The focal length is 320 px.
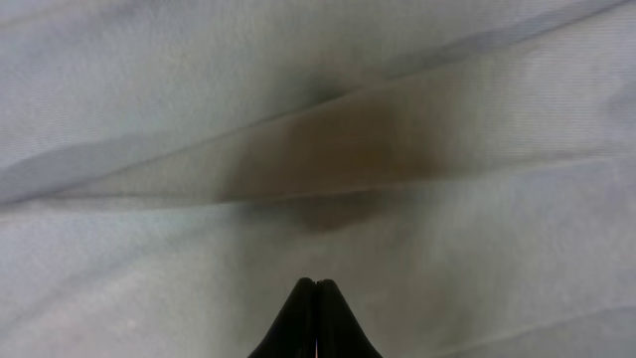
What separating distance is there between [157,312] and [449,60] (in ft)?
0.487

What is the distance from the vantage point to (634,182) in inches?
4.48

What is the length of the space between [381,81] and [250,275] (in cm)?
8.8

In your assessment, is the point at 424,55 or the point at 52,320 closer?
the point at 424,55

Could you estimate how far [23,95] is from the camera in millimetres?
115

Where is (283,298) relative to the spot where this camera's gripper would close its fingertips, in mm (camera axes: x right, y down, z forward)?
(-12, 14, 35)

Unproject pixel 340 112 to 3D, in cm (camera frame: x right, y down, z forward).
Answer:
(0.9, -2.2, 11.2)

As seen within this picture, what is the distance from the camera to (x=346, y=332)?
6.2 cm

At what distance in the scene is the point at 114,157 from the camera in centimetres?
11.9

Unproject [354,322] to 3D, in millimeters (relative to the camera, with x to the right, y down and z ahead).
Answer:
(8, 30, 66)

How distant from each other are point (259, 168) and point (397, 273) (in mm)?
67

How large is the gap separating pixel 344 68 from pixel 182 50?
55 millimetres

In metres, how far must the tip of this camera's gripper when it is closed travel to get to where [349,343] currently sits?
0.038

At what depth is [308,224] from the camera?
0.400 feet

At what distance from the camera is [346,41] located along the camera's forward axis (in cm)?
10.6

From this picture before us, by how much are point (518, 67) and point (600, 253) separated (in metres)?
0.077

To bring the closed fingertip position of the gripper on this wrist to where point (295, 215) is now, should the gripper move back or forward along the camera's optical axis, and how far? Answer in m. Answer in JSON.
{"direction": "forward", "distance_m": 0.027}

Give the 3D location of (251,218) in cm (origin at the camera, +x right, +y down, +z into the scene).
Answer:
(-2.4, 1.5, 12.2)

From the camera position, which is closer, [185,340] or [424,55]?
[424,55]

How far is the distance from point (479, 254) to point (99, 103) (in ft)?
0.493

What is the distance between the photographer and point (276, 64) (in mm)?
109

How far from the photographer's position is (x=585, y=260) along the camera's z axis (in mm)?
121

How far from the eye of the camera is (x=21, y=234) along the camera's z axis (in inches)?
5.03

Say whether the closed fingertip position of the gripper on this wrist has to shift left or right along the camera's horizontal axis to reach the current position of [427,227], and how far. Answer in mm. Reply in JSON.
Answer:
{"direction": "right", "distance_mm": 42}

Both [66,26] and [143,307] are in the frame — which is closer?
[66,26]
